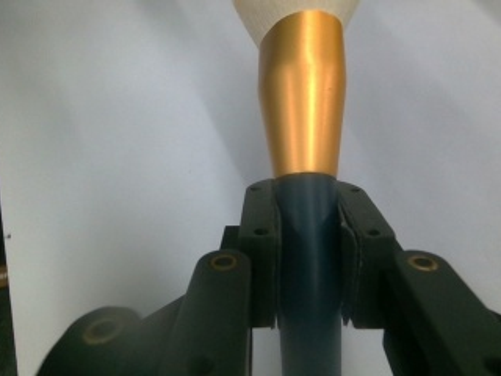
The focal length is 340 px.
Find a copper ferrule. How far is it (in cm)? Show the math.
Location: (301, 58)
Edges: (260, 94), (343, 94)
Size in the image = 343 - 260 = 83 px
Real size ≈ 2.0 cm
Distance from the camera = focal length · real size / size in the image = 340 · 2.0 / 83 = 8.2 cm
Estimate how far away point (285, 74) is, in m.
0.078
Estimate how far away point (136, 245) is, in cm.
15.5
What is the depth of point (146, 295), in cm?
14.6
